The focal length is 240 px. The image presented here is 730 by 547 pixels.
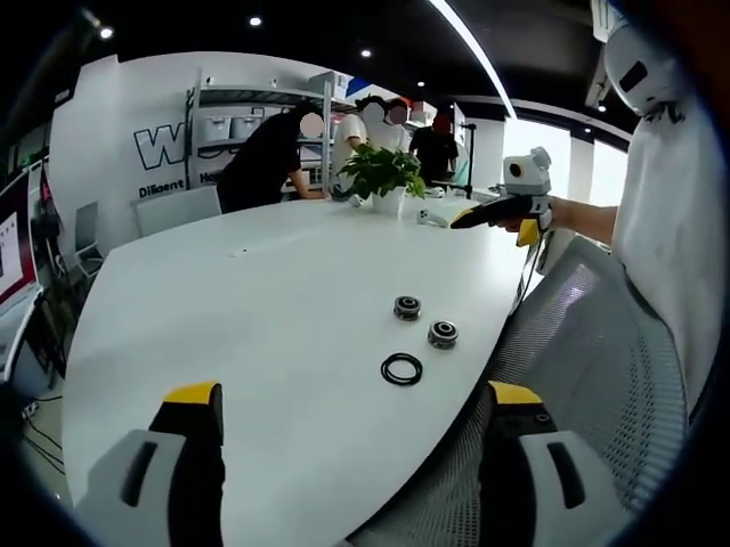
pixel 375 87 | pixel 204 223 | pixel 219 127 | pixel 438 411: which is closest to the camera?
pixel 438 411

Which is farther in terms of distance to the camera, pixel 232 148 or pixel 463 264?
pixel 232 148

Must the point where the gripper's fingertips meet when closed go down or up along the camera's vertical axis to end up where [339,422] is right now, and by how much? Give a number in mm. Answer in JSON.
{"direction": "down", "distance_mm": 81}

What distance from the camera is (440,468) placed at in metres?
0.155

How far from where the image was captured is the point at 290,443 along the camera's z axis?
6.83 inches

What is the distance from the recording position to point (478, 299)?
0.412 m

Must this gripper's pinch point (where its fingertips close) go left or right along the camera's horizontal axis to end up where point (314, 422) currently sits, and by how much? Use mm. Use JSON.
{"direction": "left", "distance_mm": 47}

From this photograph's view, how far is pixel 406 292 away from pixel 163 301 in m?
0.470

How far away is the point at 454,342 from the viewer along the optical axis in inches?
11.96

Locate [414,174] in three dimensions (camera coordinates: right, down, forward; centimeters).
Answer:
(22.7, -42.5, 92.0)

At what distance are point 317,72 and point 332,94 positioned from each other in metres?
0.809

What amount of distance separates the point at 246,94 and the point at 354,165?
199.4 cm

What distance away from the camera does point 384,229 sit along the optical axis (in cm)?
79.5

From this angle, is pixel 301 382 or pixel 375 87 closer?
pixel 301 382

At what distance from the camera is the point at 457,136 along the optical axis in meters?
1.810

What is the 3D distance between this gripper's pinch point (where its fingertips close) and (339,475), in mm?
114

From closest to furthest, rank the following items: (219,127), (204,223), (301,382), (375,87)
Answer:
1. (301,382)
2. (204,223)
3. (219,127)
4. (375,87)

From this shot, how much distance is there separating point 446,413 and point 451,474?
7.1 cm

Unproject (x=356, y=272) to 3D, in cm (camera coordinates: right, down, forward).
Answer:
(-0.7, -0.9, 49.2)

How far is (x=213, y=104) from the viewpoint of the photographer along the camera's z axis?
1.755 m

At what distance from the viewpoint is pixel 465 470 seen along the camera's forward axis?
14.6 centimetres

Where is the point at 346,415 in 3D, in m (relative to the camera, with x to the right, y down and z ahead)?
(-0.013, 0.135, 0.208)

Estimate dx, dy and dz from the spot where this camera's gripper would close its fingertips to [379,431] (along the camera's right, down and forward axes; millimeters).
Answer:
(15, 86, 77)

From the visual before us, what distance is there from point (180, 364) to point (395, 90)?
16.303ft

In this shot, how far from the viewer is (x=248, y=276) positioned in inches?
17.97

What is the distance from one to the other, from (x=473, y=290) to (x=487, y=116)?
603.7 cm
